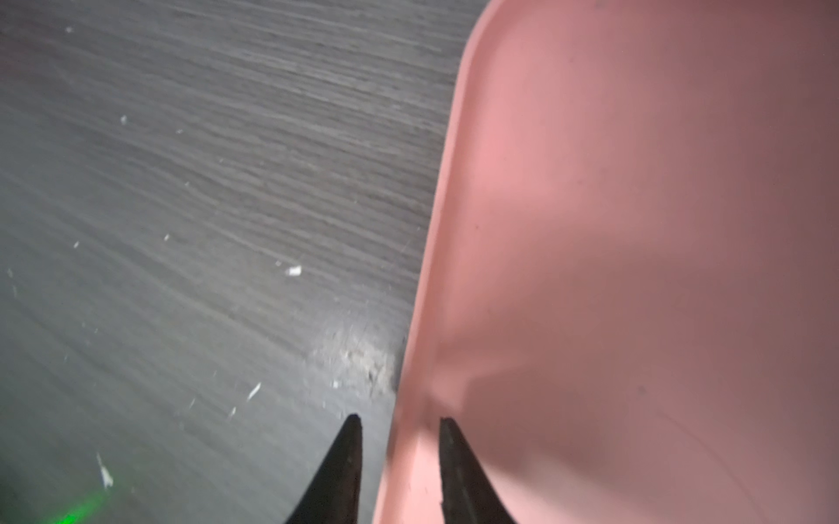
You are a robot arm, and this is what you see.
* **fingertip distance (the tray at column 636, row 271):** 86 millimeters
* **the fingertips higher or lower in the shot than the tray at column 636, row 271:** lower
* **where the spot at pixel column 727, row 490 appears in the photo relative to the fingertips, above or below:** below
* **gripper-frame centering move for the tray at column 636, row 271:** right 70 millimeters, up 47 millimeters
